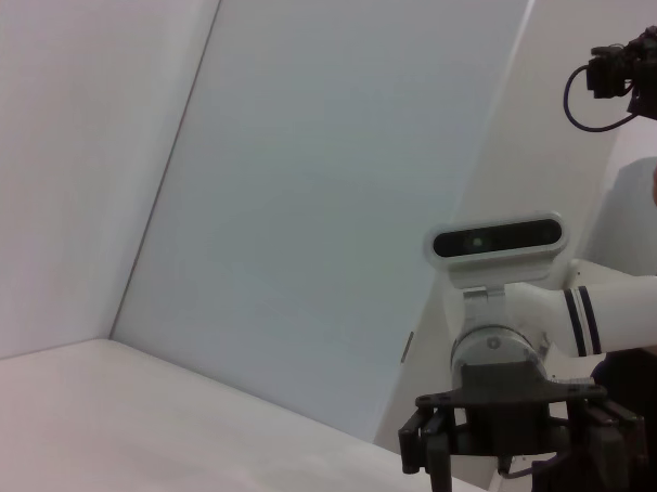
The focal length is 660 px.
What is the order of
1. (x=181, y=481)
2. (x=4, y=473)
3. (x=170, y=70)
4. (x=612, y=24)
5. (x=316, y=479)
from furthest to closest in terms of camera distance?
(x=612, y=24)
(x=170, y=70)
(x=316, y=479)
(x=181, y=481)
(x=4, y=473)

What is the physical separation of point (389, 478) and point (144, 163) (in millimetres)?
481

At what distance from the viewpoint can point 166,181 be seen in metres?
0.89

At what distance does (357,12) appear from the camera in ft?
2.78

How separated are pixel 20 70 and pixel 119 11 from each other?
15.4cm

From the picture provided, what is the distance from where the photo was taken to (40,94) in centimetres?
60.9

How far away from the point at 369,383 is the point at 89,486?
1.414 feet

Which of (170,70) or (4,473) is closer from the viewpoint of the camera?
(4,473)

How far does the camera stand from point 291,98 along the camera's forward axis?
862mm

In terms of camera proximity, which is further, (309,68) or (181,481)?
(309,68)

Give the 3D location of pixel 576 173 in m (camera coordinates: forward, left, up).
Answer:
(1.730, -0.639, 0.186)

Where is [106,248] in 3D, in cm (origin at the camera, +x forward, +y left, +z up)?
(81.5, 27.4, -0.3)

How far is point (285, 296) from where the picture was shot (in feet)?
2.84

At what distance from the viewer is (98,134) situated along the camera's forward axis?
71.9cm

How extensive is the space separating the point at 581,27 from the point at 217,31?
3.917ft

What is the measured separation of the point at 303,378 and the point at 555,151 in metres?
1.15

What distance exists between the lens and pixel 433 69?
83.1 cm

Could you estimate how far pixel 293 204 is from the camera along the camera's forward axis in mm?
863

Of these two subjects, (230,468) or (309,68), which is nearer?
(230,468)

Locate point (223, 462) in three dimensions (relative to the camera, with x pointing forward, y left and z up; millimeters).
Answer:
(604, 96, -198)

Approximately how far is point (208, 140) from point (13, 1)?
360 mm

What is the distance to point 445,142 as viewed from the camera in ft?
2.73

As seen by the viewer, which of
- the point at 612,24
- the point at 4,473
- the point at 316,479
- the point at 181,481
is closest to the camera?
the point at 4,473
